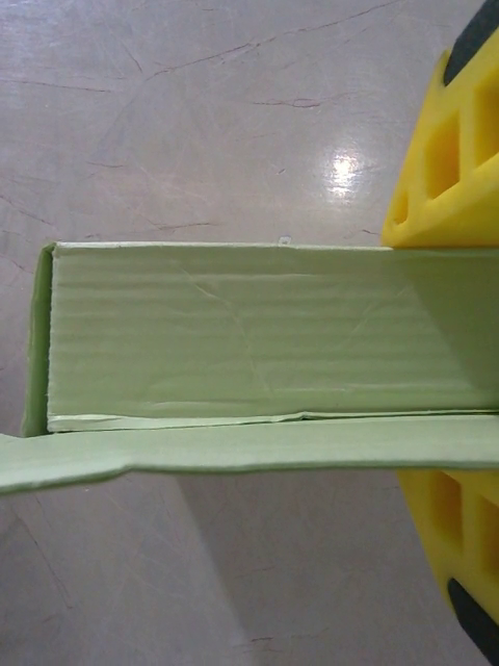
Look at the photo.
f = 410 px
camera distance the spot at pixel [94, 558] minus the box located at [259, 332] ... 9 cm
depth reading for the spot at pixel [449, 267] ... 8 cm
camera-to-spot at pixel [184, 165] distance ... 19 cm
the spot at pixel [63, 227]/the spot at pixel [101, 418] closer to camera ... the spot at pixel [101, 418]
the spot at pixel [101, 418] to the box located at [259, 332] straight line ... 3 cm
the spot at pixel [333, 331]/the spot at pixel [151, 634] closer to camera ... the spot at pixel [333, 331]
